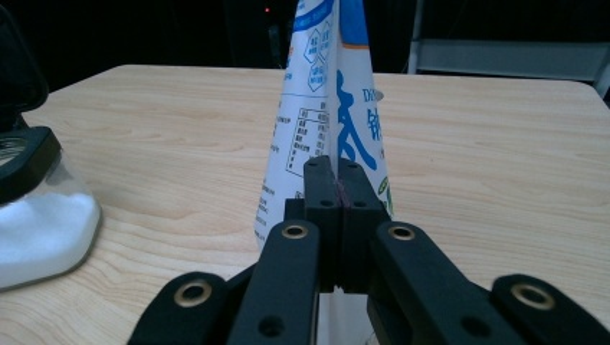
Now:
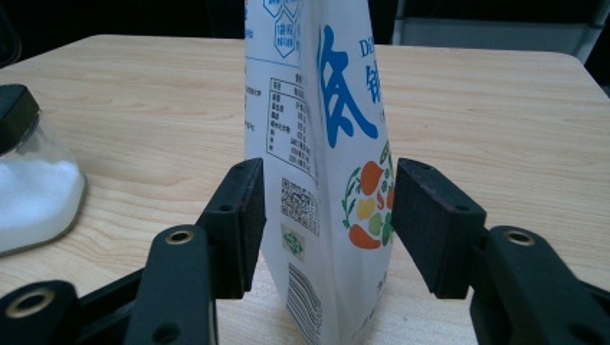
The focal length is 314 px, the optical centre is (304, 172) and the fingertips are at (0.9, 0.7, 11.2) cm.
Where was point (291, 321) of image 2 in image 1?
out of view
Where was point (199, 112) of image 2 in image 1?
[211, 144]
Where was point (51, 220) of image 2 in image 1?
[66, 253]
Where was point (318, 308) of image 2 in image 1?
out of view
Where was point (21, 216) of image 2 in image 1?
[39, 250]
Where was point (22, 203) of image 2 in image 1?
[41, 237]
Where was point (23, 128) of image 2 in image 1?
[45, 169]
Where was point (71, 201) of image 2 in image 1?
[85, 234]
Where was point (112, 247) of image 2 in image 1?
[121, 281]
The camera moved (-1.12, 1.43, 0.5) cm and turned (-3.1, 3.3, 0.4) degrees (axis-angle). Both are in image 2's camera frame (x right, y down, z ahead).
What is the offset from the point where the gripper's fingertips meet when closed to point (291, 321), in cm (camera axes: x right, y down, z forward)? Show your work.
Same point in image 1: out of view, so can't triangulate
Estimated depth ≈ 15.2 cm
Right of the camera = (x - centre x) * depth / focal length = (291 - 304) * 15.2 / 314 = -0.6 cm
Down from the camera = (y - centre y) * depth / focal length = (321 - 172) * 15.2 / 314 = 7.2 cm
Offset = (right, down, depth) - fingertips = (-0.6, 7.2, 15.2) - (0.9, 0.7, 11.2) = (-1.5, 6.5, 4.0) cm
Between the fingers? no
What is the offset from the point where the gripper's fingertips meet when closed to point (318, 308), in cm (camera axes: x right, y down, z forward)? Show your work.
Same point in image 1: out of view, so can't triangulate
Estimated depth ≈ 9.8 cm
Right of the camera = (x - centre x) * depth / focal length = (318 - 304) * 9.8 / 314 = 0.4 cm
Down from the camera = (y - centre y) * depth / focal length = (308 - 172) * 9.8 / 314 = 4.2 cm
Offset = (right, down, depth) - fingertips = (0.4, 4.2, 9.8) - (0.9, 0.7, 11.2) = (-0.5, 3.5, -1.4) cm
Between the fingers? no
